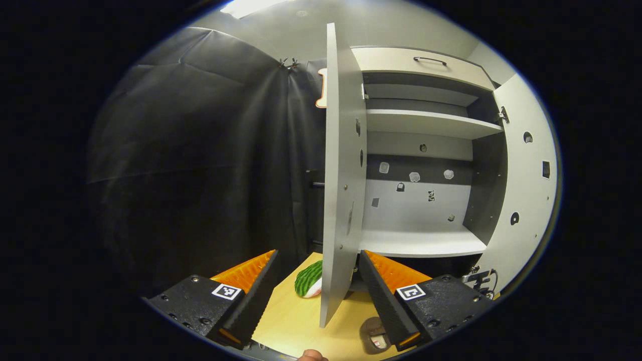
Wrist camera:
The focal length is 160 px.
> Taking depth into account, what's the distance between the spot at pixel (309, 160) and the spot at pixel (428, 135)? Roughly is fine. Spell it out.
fifty-eight centimetres
> Estimate depth: the spot at pixel (305, 240). Roughly is fine. Spell it out.
eighty-six centimetres
> The spot at pixel (428, 135) or the spot at pixel (380, 66): which one is nearer the camera?
the spot at pixel (380, 66)
> Looking at this photo, is the spot at pixel (186, 163) or the spot at pixel (385, 227) farther from where the picture was taken?
the spot at pixel (385, 227)
